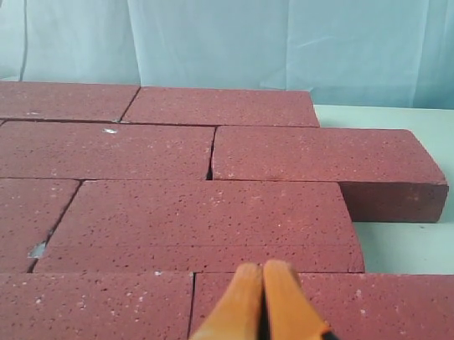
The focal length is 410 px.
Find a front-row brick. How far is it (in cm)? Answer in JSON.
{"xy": [80, 335], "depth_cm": 24.8}
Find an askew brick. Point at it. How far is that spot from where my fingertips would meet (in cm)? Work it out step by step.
Where the fingertips would meet: at (264, 292), depth ≈ 12.0 cm
Askew brick: at (391, 182), depth ≈ 40.4 cm
Forward = object depth - fingertip depth = 40.4 - 12.0 = 28.4 cm
Right of the fingertips ≈ 12.3 cm
Down from the fingertips ≈ -3.3 cm
Distance = sqrt(forward^2 + right^2 + down^2) = sqrt(28.4^2 + 12.3^2 + (-3.3)^2) = 31.1 cm
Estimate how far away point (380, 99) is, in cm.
73.4
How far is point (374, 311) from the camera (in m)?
0.275
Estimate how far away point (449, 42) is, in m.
0.679
